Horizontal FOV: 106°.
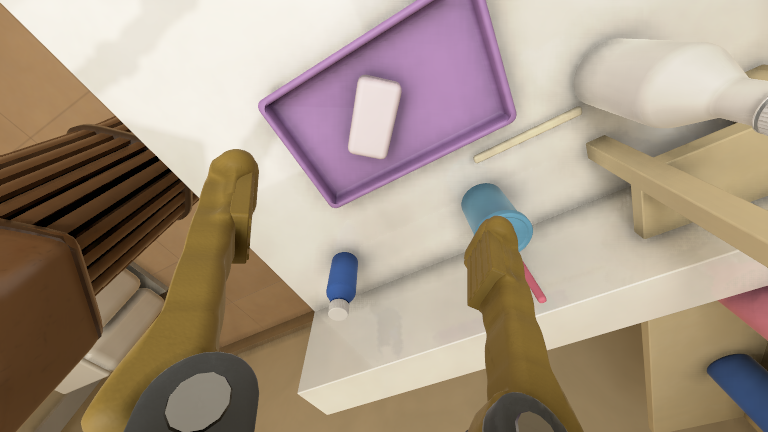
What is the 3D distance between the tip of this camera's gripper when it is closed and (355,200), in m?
0.296

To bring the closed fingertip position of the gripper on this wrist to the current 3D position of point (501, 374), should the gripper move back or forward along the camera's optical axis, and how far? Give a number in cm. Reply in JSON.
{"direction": "back", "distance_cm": 5.5}

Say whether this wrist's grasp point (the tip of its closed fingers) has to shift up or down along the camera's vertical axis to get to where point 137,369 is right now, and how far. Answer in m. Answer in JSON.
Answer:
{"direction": "down", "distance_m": 0.029}

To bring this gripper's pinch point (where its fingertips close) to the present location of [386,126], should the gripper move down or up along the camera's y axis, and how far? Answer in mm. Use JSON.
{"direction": "up", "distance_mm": 101}

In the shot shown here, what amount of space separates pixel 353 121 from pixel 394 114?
0.157 feet

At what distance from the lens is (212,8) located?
0.301m

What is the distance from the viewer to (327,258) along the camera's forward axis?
488 mm

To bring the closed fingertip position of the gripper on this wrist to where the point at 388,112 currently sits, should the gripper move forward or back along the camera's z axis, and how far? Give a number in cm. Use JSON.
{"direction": "forward", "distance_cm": 19.4}

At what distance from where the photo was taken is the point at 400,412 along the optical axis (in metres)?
1.183

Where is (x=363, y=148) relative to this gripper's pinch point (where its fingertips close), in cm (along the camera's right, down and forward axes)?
(-1.9, -7.9, 21.6)

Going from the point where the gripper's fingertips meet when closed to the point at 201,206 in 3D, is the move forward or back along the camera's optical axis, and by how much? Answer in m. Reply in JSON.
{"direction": "back", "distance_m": 0.045}

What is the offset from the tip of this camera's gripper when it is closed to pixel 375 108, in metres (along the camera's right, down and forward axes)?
(-0.004, -0.118, 0.191)

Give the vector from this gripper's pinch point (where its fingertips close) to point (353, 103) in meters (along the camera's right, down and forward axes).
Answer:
(-0.031, -0.132, 0.212)

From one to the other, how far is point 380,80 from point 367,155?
0.280 ft

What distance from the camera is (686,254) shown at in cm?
32.1

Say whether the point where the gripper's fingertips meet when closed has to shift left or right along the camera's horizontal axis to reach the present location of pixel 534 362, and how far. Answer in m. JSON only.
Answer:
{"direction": "right", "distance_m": 0.046}

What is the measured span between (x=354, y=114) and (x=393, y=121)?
45 millimetres

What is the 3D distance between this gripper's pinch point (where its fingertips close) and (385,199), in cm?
29.5

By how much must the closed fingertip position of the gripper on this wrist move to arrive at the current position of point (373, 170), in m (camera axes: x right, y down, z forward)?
(-0.009, -0.059, 0.260)

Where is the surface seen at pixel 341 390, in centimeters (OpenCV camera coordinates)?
(-6.3, 25.8, 43.1)
